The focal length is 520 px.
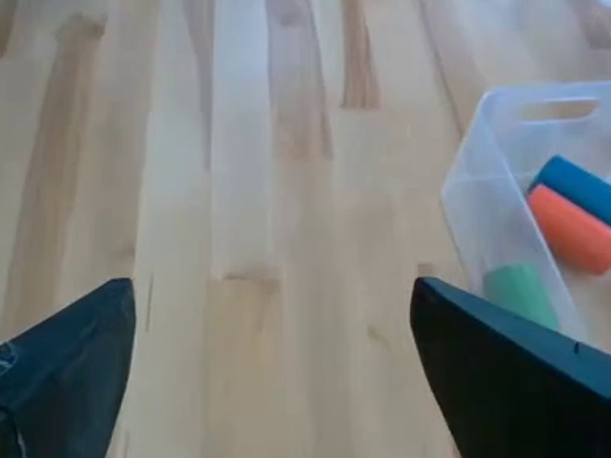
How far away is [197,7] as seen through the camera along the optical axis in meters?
0.43

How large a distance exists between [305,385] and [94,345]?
0.748 feet

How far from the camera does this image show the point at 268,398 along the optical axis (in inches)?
11.23

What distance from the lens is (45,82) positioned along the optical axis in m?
0.36

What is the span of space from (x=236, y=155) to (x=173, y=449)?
0.633 feet

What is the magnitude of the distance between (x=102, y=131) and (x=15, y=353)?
0.32 meters

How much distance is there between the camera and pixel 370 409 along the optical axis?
293mm

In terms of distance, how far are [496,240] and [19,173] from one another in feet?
1.01

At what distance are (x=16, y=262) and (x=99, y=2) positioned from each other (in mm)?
245

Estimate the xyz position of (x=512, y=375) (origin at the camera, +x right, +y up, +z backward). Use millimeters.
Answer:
(30, -22, -81)

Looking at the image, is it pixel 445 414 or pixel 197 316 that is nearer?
pixel 445 414

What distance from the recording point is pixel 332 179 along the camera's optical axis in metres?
0.36

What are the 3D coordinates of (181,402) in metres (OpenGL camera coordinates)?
(-0.068, -0.094, -0.275)

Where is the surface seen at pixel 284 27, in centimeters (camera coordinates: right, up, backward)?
(-1.8, 16.9, -43.5)

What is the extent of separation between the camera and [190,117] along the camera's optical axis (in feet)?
1.22

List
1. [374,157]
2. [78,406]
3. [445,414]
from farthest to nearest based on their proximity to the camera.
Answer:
[374,157] > [445,414] > [78,406]

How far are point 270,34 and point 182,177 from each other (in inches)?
6.35

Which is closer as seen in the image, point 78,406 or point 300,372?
point 78,406

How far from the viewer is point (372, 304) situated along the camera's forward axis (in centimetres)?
32.4

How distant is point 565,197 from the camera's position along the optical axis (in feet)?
1.17

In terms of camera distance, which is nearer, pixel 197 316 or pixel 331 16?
pixel 197 316

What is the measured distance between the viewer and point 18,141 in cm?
33.6

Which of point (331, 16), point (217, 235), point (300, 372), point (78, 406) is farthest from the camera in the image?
point (331, 16)
